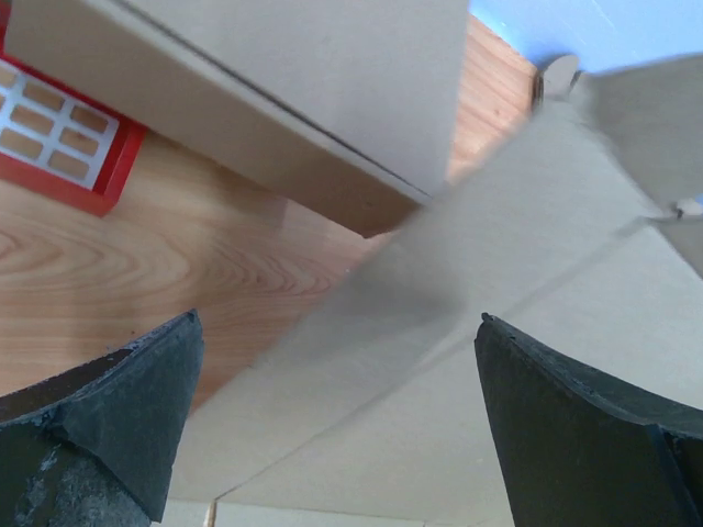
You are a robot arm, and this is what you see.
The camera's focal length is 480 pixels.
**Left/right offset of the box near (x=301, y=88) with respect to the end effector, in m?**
0.015 m to the left

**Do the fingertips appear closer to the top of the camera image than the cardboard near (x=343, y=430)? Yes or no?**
yes

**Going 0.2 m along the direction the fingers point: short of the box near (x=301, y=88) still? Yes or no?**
no

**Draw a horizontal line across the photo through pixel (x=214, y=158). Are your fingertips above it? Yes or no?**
no

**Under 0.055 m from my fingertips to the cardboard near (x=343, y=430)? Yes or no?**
no

